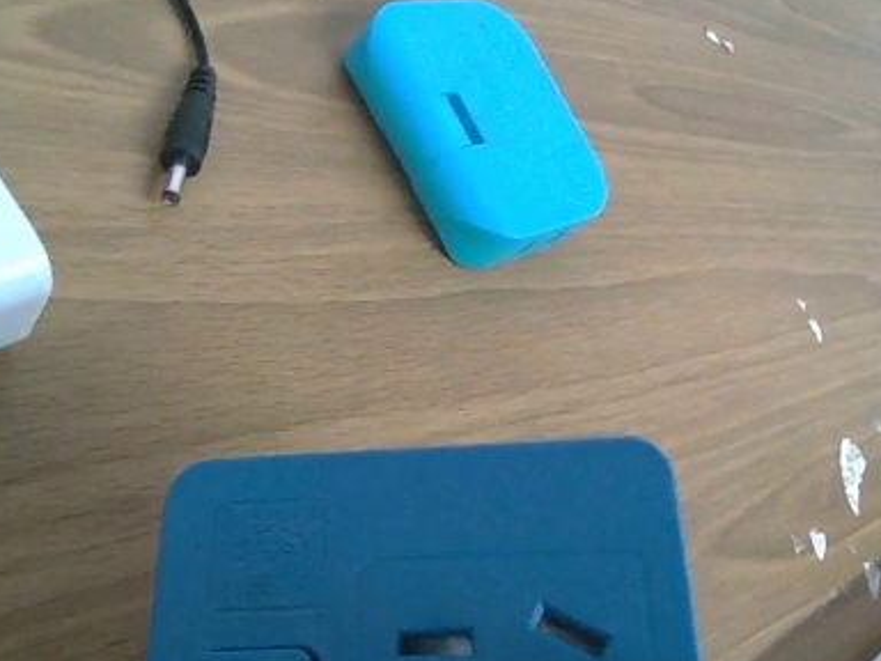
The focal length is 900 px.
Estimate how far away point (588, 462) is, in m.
0.096
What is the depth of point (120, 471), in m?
0.151
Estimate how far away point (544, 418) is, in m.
0.216
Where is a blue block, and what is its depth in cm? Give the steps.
Location: (469, 104)
Edge pixels: (411, 1), (545, 247)
Apparent size = sqrt((545 - 411)**2 + (247 - 1)**2) = 280 px
Actual size ~ 6.7 cm
Depth = focal length * actual size / apparent size = 900 * 6.7 / 280 = 21.5 cm
